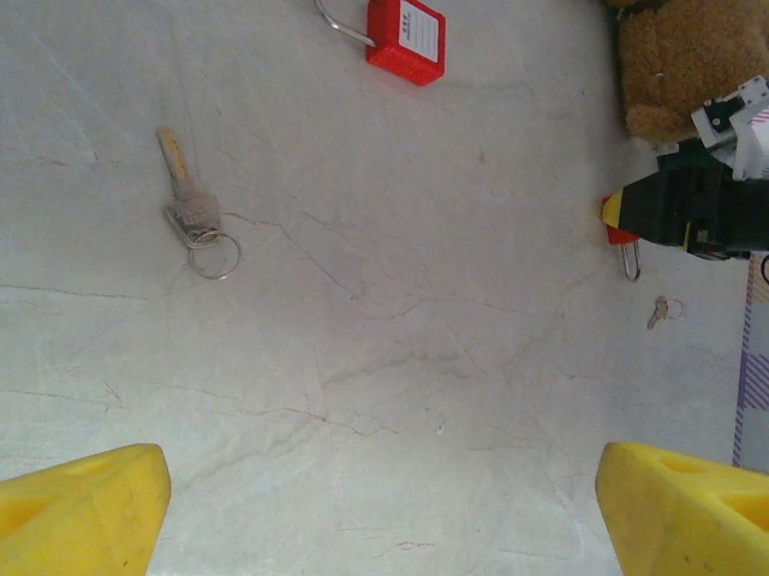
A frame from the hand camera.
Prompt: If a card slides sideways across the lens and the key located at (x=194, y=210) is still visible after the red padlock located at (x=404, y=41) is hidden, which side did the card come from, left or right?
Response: right

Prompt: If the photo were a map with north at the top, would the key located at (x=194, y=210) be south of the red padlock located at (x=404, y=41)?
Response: yes

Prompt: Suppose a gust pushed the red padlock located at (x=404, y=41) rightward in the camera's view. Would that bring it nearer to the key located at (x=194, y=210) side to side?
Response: no

